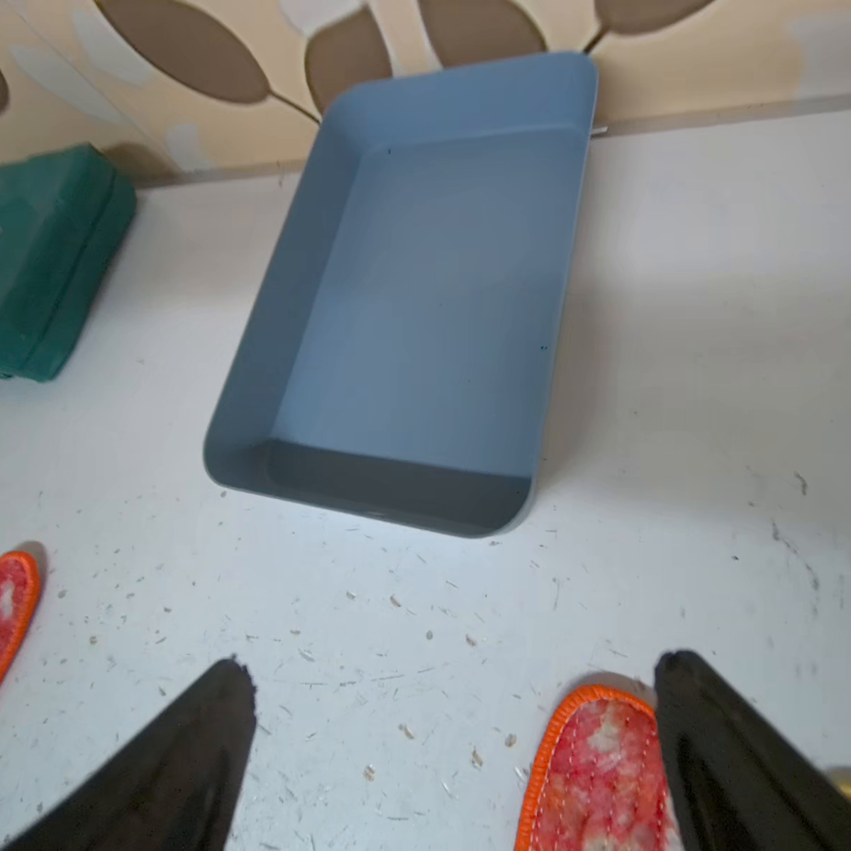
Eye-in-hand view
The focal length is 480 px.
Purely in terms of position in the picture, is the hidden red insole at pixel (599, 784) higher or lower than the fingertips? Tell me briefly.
In the picture, the hidden red insole at pixel (599, 784) appears lower than the fingertips.
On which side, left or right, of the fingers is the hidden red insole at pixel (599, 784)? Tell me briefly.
From what I can see, right.
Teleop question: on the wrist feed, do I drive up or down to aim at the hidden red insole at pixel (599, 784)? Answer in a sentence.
It's down.
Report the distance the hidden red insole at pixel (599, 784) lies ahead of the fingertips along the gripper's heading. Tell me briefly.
About 4.6 centimeters, forward only.
